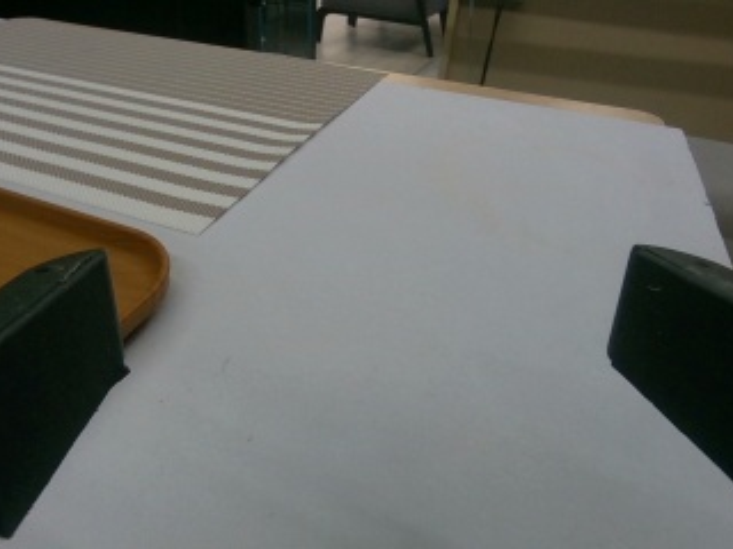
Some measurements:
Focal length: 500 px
1. The spot at pixel column 294, row 497 is less than 0.08 metres from camera, true? Format: JSON
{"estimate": false}
2. I'd like the distance from the camera to the spot at pixel column 582, row 332. Use m. Format: JSON
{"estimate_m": 0.198}
3. Which is farther away in this picture, the spot at pixel column 463, row 435 or the spot at pixel column 422, row 209? Format: JSON
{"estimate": "spot at pixel column 422, row 209"}
